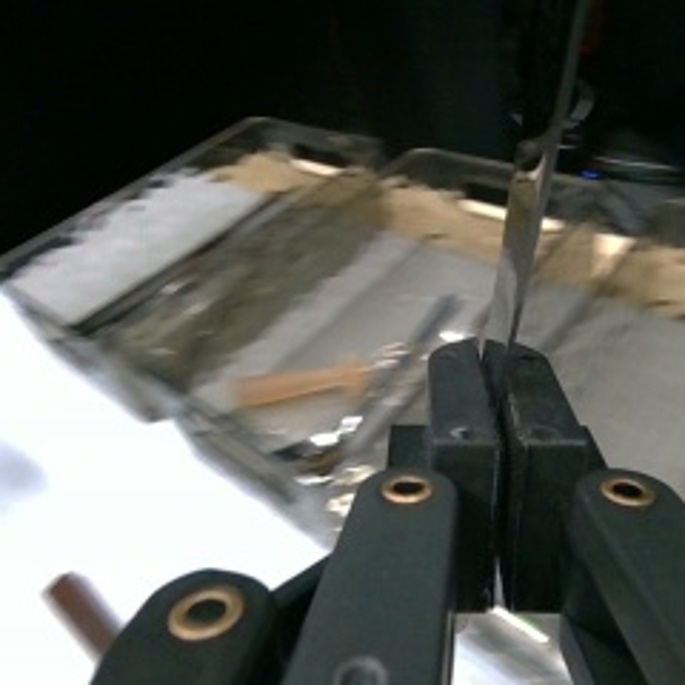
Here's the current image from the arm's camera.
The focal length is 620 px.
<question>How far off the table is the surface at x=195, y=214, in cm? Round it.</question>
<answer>2 cm</answer>
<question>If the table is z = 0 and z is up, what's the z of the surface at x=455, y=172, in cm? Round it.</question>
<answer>6 cm</answer>
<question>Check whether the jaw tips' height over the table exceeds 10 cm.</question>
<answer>Yes</answer>
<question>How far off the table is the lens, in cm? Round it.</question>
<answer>28 cm</answer>
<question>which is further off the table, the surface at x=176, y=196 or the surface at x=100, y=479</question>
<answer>The surface at x=176, y=196</answer>
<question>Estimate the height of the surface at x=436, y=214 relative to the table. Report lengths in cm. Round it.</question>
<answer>2 cm</answer>
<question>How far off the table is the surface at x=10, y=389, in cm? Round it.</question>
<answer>0 cm</answer>
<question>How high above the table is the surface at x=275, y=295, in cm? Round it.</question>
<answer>2 cm</answer>
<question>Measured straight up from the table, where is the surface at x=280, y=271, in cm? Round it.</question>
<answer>4 cm</answer>
